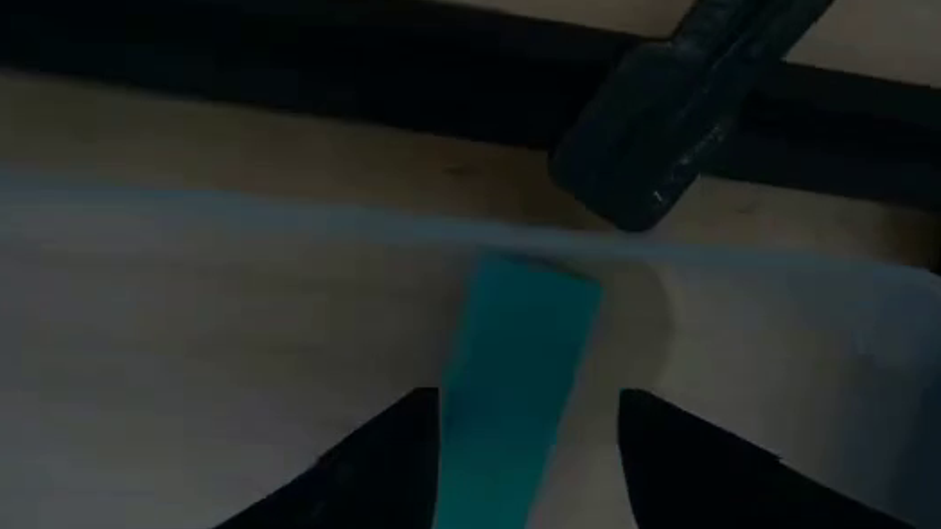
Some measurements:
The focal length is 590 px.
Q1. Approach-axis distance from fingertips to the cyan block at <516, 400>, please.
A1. 1.1 cm

